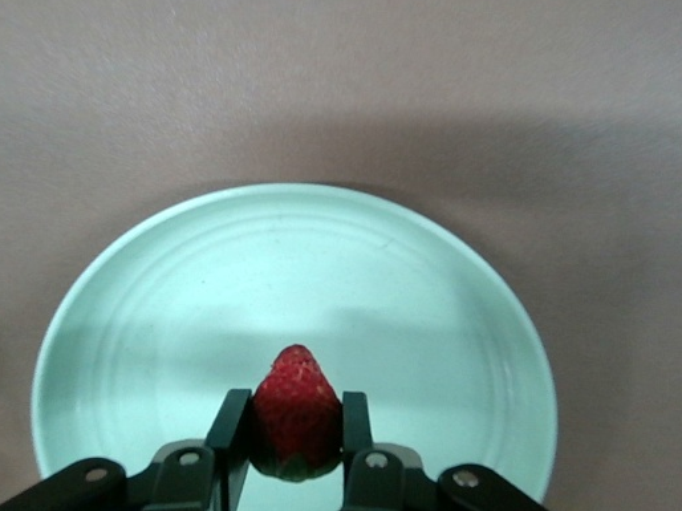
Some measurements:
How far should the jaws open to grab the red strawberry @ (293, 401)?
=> 2.9 centimetres
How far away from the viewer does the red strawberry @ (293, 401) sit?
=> 14.6 centimetres
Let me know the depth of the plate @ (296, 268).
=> 20.2 centimetres
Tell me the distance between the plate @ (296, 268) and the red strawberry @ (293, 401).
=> 6.6 centimetres
